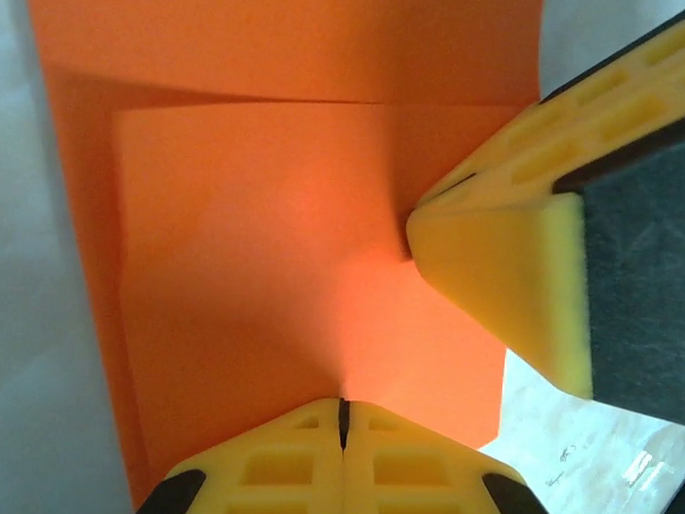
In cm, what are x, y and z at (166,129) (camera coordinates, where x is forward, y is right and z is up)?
(6.3, -2.5, 1.8)

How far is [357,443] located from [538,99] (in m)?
0.087

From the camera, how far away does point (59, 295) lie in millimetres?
60

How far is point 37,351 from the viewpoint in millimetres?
60

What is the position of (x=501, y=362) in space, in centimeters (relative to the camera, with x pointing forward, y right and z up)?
(12.4, 4.4, -2.9)

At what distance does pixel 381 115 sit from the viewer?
8.3 cm

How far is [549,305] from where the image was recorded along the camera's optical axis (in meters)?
0.063

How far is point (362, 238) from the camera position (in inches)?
3.42

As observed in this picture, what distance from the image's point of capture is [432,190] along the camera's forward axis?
0.300 ft

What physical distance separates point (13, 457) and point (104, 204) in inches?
1.50

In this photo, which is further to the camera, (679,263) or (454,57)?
(454,57)

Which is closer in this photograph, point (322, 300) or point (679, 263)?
point (679, 263)

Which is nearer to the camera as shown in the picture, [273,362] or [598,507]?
[273,362]

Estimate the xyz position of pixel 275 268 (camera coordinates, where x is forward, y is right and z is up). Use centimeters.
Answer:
(7.8, -1.2, -0.2)

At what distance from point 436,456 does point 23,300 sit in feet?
0.208

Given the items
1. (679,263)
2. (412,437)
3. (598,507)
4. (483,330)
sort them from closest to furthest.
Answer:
1. (679,263)
2. (412,437)
3. (483,330)
4. (598,507)

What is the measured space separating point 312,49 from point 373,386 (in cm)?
6.9

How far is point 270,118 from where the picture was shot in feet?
0.233

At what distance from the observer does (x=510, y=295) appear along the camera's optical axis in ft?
0.227

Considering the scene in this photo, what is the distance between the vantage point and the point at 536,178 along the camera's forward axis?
0.065 m

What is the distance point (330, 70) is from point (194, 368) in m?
0.055

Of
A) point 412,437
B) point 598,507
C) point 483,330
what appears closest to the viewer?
point 412,437

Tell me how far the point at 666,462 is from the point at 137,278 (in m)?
0.301
